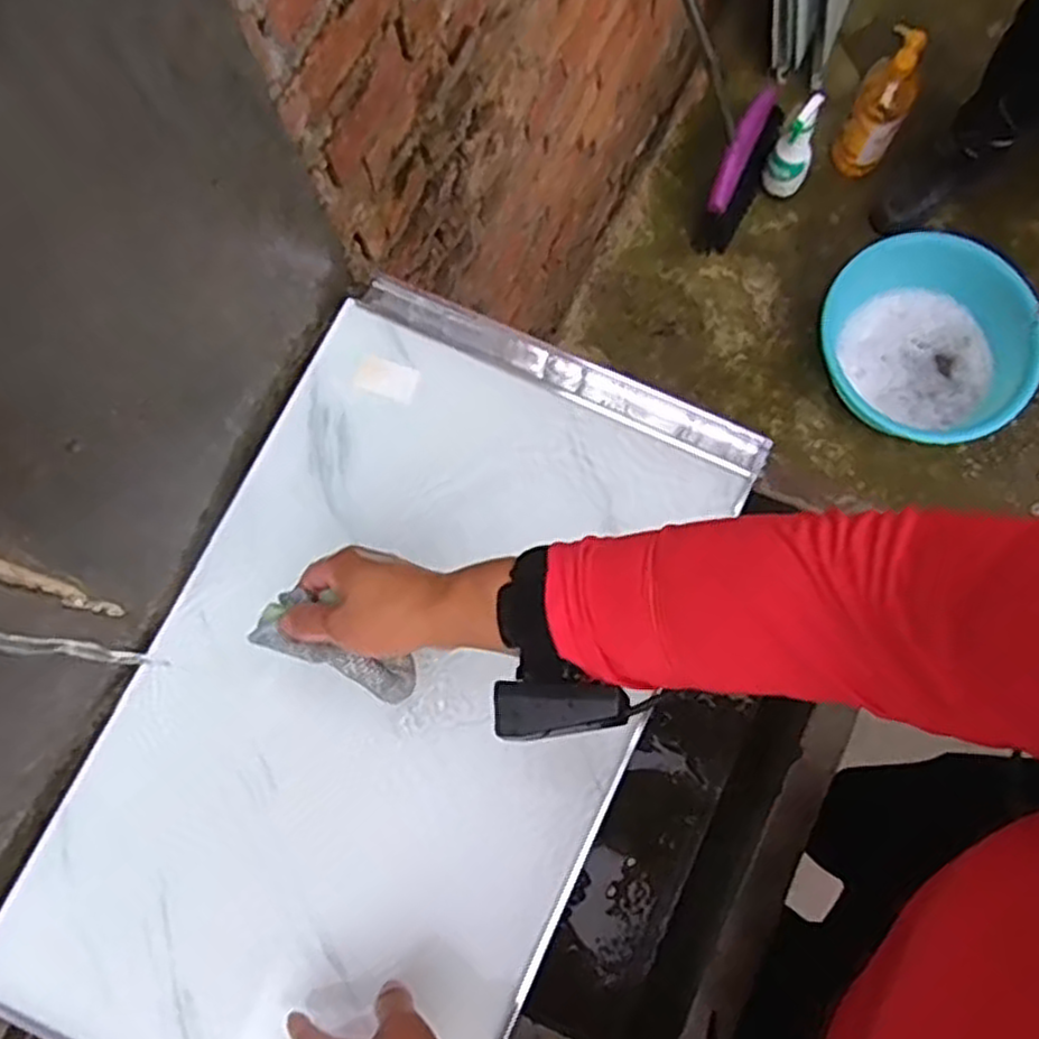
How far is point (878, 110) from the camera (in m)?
1.427
